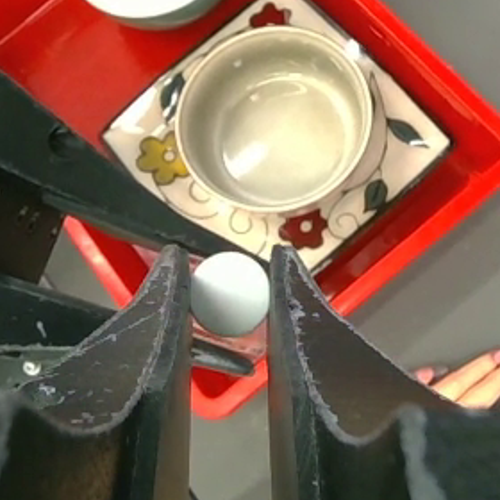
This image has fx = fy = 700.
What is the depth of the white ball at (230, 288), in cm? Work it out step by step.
Actual size ≈ 1.6 cm
Opposite edges: (230, 252), (230, 336)
Apparent size = 336 − 252 = 84 px
Distance from the camera = focal length × actual size / apparent size = 700 × 1.6 / 84 = 13.3 cm
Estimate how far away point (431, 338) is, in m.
0.527
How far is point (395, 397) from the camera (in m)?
0.074
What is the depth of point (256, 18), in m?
0.596
